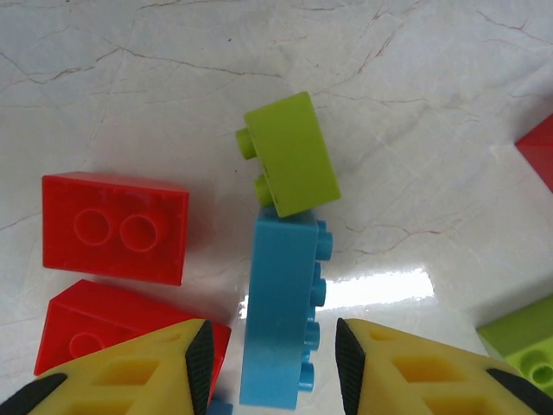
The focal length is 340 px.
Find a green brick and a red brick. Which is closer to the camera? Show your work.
Green brick: pixel (289, 156), depth ≈ 9.5 cm
Red brick: pixel (104, 333), depth ≈ 11.9 cm
Compare the depths: 9.5 < 11.9
Closer: green brick
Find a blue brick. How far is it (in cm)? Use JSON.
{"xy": [281, 303], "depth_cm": 10.4}
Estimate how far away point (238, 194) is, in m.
0.13
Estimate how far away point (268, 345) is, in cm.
10.6
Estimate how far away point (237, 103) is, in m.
0.12
